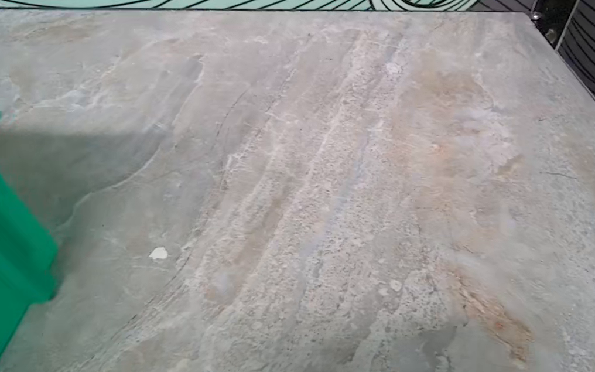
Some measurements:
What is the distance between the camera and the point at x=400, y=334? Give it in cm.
18
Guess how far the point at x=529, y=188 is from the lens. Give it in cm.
23
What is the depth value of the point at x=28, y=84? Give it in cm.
32
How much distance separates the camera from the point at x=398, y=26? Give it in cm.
37
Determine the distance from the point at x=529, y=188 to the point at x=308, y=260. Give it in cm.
15
